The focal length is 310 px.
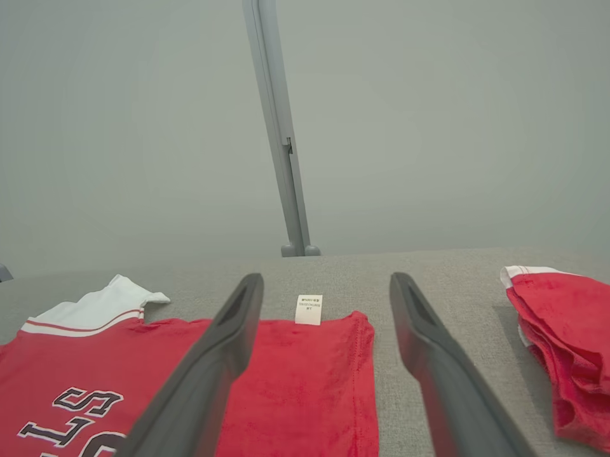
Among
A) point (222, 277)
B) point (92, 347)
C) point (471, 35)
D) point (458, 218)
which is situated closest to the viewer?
point (92, 347)

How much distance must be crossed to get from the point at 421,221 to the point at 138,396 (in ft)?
2.091

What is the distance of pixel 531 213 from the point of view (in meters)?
0.664

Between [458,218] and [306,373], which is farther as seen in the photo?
[458,218]

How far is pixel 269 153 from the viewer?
0.744 metres

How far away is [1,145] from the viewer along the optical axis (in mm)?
849

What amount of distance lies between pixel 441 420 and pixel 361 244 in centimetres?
72.1

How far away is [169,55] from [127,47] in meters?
0.097

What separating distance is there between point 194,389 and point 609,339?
27.2cm

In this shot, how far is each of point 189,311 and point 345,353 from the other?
206 mm

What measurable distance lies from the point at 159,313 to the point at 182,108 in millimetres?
525

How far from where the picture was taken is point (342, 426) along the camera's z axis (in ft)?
0.687

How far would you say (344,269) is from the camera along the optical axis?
1.405ft

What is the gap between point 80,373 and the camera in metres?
0.297

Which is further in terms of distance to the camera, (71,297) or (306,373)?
(71,297)

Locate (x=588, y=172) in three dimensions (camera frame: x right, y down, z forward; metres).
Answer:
(0.580, -0.117, 0.611)

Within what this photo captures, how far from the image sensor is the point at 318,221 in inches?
30.37

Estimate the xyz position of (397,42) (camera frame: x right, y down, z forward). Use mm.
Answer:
(172, -347, 599)

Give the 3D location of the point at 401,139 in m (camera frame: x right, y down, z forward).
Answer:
(0.201, -0.186, 0.662)

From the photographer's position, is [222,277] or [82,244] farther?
[82,244]

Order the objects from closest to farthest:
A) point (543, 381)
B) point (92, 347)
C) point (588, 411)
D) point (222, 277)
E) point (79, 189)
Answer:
1. point (588, 411)
2. point (543, 381)
3. point (92, 347)
4. point (222, 277)
5. point (79, 189)

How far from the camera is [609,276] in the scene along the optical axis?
0.334m

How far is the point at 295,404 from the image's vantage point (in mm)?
229
